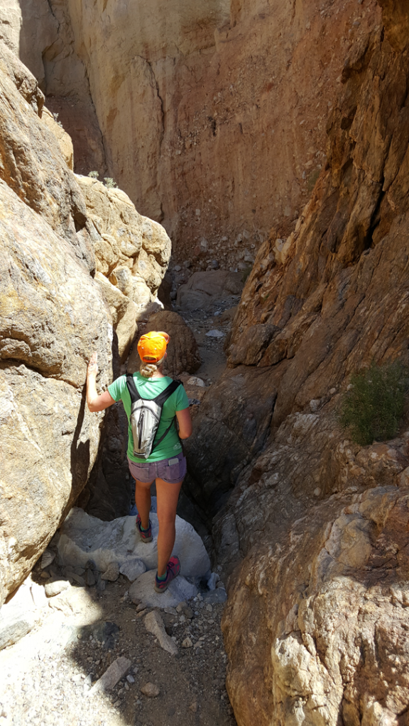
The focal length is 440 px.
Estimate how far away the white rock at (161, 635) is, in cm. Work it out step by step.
Edges: (149, 612), (171, 655)
Real size ≈ 28.5 cm
Apparent size = √((171 − 149)² + (655 − 612)²) = 48 px
Distance from the camera = focal length × real size / apparent size = 440 × 28.5 / 48 = 261.2 cm
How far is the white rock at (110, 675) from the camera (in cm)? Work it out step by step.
Edges: (124, 656), (92, 695)
Real size ≈ 26.7 cm
Apparent size = √((124 − 92)² + (695 − 656)²) = 50 px
Distance from the camera = focal length × real size / apparent size = 440 × 26.7 / 50 = 235.0 cm
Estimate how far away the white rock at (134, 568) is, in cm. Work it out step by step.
Edges: (120, 573), (139, 558)
Real size ≈ 17.0 cm
Apparent size = √((139 − 120)² + (573 − 558)²) = 24 px
Distance from the camera = focal length × real size / apparent size = 440 × 17.0 / 24 = 311.7 cm
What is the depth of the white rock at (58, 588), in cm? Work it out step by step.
Edges: (45, 591), (70, 583)
Real size ≈ 16.8 cm
Apparent size = √((70 − 45)² + (591 − 583)²) = 26 px
Distance from the camera = focal length × real size / apparent size = 440 × 16.8 / 26 = 284.3 cm
